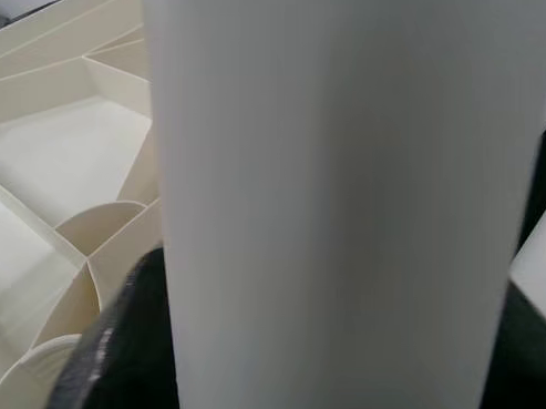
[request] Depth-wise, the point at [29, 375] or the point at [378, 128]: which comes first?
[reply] point at [378, 128]
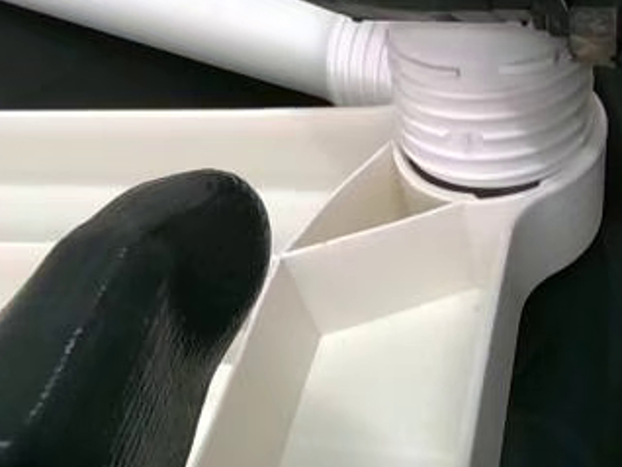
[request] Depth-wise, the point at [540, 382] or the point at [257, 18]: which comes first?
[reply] point at [540, 382]
